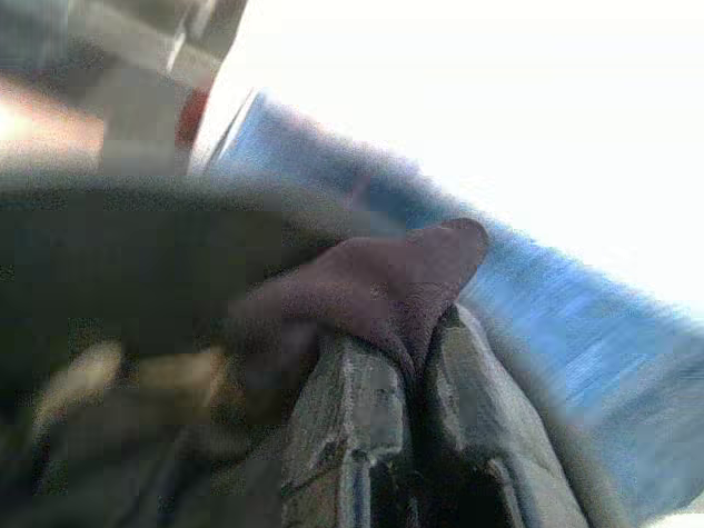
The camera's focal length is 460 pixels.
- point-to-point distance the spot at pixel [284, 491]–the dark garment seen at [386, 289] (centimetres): 3.6
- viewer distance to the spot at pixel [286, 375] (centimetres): 8.8
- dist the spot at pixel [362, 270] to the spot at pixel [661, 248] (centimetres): 21.5
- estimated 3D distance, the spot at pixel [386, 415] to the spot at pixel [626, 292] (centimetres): 25.5
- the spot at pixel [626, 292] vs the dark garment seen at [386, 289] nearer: dark garment seen at [386, 289]
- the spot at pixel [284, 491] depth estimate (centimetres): 5.8
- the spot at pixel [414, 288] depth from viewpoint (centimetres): 8.0
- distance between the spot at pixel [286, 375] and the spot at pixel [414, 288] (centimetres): 3.0
